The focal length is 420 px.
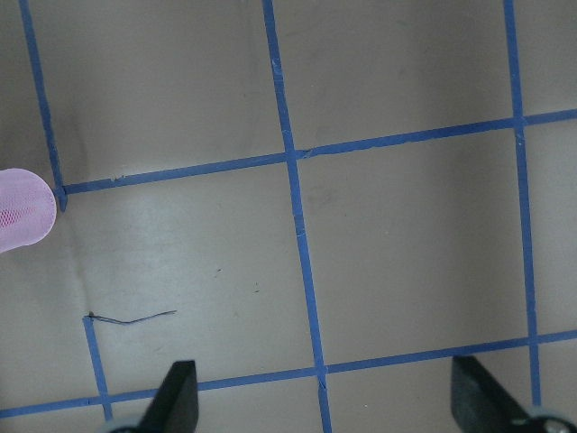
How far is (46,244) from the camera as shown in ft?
1.481

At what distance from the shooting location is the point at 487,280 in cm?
45.5

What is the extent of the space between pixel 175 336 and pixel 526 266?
390 mm

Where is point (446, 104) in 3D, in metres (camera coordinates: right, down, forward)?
(0.161, -0.115, 0.431)

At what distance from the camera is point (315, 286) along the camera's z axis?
45.7cm

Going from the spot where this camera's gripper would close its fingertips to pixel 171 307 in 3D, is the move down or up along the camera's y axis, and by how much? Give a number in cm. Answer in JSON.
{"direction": "down", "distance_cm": 4.2}

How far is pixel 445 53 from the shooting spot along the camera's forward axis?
16.71 inches

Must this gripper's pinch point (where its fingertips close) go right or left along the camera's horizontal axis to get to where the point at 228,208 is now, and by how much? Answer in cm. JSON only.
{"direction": "left", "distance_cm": 7.7}

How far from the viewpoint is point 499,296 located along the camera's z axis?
18.01 inches

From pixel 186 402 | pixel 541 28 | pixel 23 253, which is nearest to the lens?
pixel 186 402

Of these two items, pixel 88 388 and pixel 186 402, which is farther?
pixel 88 388

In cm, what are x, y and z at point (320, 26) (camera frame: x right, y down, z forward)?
(3.0, -19.1, 42.1)

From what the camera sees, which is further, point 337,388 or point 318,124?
point 337,388

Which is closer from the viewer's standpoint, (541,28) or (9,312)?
(541,28)

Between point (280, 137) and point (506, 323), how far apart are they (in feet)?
1.048

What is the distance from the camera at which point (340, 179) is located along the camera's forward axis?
0.441 meters

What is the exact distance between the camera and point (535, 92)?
1.407ft

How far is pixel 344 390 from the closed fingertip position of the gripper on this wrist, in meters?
0.345

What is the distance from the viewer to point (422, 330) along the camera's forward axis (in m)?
0.463

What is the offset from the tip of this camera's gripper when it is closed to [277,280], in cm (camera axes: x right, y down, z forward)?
(-2.6, 1.1, 29.6)

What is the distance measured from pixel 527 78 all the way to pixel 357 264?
259 millimetres

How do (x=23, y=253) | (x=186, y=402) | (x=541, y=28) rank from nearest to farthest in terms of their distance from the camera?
(x=186, y=402) → (x=541, y=28) → (x=23, y=253)

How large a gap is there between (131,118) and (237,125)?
110mm

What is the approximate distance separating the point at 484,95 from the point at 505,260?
6.94 inches

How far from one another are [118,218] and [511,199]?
0.418 meters

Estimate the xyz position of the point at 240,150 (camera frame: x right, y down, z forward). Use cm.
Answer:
(-5.2, -6.9, 43.8)

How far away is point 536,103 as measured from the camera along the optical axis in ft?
1.412
